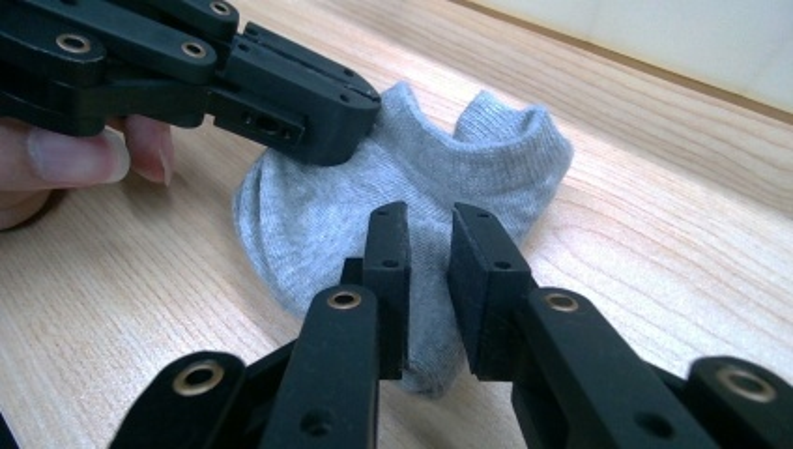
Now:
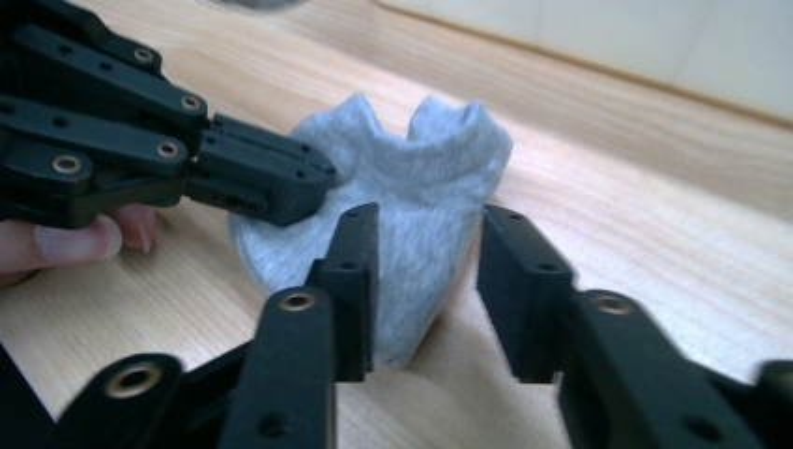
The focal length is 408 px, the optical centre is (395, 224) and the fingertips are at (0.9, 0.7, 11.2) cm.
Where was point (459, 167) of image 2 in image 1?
[510, 180]
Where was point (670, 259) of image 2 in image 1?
[742, 291]
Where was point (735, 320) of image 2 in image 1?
out of view
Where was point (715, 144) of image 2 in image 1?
[789, 165]
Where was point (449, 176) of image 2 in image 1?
[497, 189]
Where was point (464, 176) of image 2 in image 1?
[514, 191]
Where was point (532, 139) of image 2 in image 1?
[581, 141]
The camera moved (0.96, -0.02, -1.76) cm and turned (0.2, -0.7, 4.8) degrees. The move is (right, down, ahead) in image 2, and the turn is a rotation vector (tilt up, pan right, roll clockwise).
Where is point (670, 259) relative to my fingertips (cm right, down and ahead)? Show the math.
In image 1: (742, 291)
Lens distortion: small
Without the rotation = (742, 291) rotated by (-0.2, 0.7, -4.8) degrees = (755, 263)
Disparity in x = 755 - 670 = 85 px
Pixels from centre = 755 - 395 = 360 px
Depth = (focal length * move right - pixels from centre * move ahead) / disparity = (408 * 0.96 - 360 * (-1.76)) / 85 = (391.68 - (-633.6)) / 85 = 1025.28 / 85 = 12.1 cm
Right of the camera = (x - centre x) * depth / focal length = (670 - 395) * 12.1 / 408 = 8.2 cm
Down from the camera = (y - centre y) * depth / focal length = (259 - 224) * 12.1 / 408 = 1.0 cm
From the fingertips = (right, down, depth) - fingertips = (8.2, 1.0, 12.1) - (0.9, 0.7, 11.2) = (7.3, 0.3, 0.9) cm
Between the fingers? no
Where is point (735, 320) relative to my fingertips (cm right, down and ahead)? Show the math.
In image 1: out of view, so can't triangulate
Depth by eye ≈ 11.4 cm
Right of the camera = (x - centre x) * depth / focal length = (735 - 395) * 11.4 / 408 = 9.5 cm
Down from the camera = (y - centre y) * depth / focal length = (320 - 224) * 11.4 / 408 = 2.7 cm
From the fingertips = (right, down, depth) - fingertips = (9.5, 2.7, 11.4) - (0.9, 0.7, 11.2) = (8.6, 2.0, 0.2) cm
Between the fingers? no
